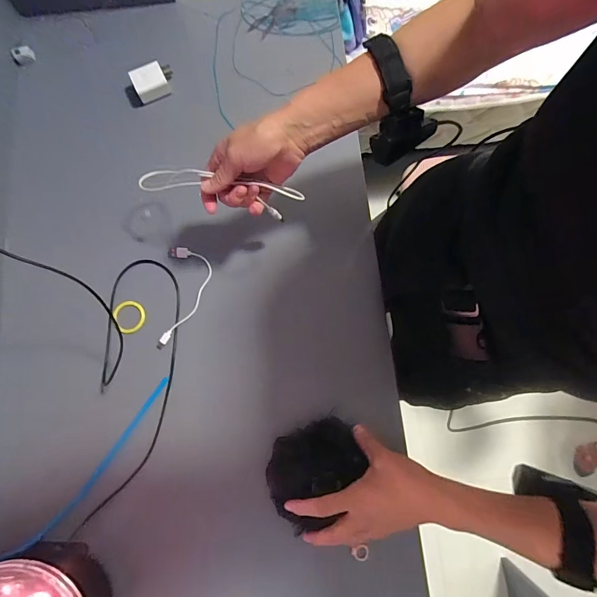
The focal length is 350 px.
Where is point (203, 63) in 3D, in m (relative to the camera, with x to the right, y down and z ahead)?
(-0.163, -0.402, 0.605)

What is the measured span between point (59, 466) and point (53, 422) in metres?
0.053

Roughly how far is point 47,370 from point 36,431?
0.245 feet

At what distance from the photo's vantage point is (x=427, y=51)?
32.4 centimetres

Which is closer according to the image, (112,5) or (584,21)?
(584,21)

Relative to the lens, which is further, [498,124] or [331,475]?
[498,124]

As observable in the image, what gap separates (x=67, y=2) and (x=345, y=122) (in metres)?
0.524

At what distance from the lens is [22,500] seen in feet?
1.354

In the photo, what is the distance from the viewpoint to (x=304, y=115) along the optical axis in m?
0.341

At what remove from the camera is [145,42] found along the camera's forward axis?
22.37 inches

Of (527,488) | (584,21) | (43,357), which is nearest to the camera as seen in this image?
(584,21)

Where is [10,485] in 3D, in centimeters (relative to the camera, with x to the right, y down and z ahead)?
(-33.5, 21.8, 41.1)

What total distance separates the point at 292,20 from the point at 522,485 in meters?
0.709

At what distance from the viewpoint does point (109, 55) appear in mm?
580

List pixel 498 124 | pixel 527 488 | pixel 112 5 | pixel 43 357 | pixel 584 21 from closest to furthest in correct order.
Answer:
pixel 584 21 → pixel 527 488 → pixel 43 357 → pixel 112 5 → pixel 498 124

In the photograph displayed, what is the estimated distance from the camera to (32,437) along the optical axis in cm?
43.2

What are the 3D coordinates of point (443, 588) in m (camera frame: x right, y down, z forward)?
(0.451, 0.902, 1.101)

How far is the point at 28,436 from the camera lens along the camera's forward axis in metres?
0.431

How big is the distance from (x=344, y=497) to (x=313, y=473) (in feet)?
0.126

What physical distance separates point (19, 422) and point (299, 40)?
0.674 metres

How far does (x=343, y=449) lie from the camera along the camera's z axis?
393 millimetres

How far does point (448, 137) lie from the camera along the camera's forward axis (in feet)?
3.323
